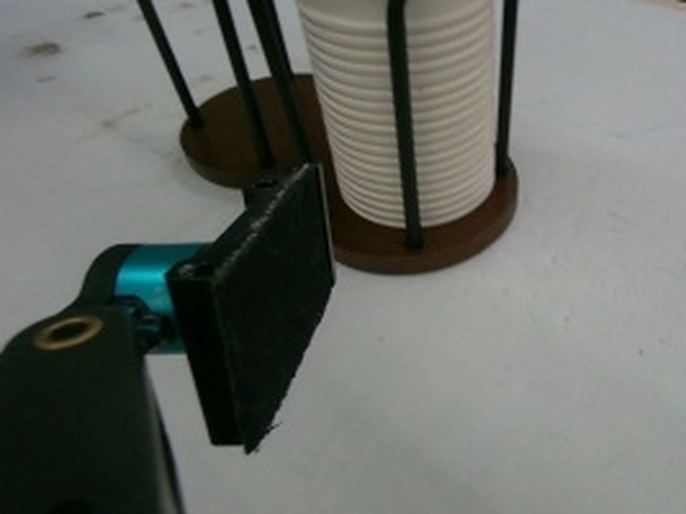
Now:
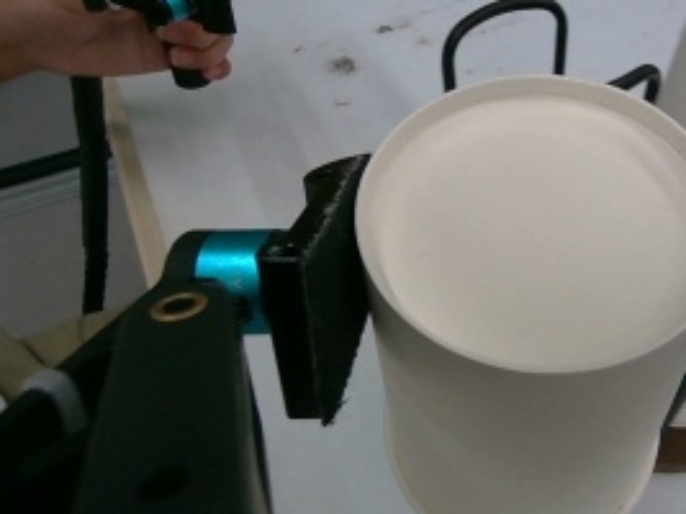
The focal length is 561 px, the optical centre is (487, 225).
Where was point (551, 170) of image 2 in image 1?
out of view
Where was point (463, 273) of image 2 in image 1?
out of view
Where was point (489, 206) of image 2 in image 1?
out of view
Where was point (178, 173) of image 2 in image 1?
out of view
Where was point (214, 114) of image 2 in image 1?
out of view
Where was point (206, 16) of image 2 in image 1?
out of view
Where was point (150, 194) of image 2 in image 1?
out of view
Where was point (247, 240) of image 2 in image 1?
on the gripper
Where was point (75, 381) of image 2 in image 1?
on the gripper
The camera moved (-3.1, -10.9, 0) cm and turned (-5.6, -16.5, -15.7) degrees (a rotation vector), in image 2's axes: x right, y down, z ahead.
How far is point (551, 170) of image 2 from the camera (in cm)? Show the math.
In image 1: out of view, so can't triangulate
Estimated depth ≈ 9.3 cm
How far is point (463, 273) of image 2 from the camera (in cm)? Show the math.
In image 1: out of view, so can't triangulate
Estimated depth ≈ 8.3 cm
